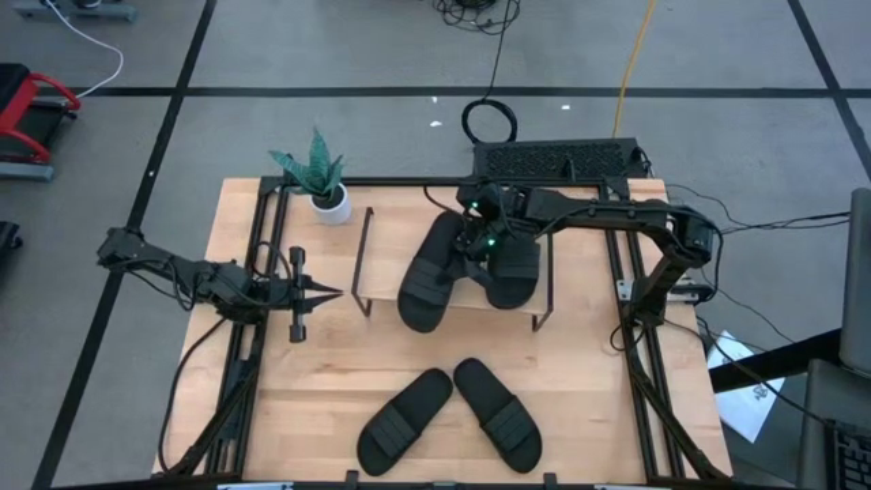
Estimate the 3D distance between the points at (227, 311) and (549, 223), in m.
0.665
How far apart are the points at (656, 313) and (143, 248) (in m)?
1.033
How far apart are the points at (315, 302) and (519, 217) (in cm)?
41.2
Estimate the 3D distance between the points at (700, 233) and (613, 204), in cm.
13.8
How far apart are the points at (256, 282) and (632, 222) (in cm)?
66.9
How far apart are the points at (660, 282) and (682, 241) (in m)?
0.155
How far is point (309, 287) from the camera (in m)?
0.818
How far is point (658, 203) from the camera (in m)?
0.669
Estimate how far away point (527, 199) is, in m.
0.748
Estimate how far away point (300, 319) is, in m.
0.828
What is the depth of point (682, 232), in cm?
69.0
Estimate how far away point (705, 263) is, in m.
0.684
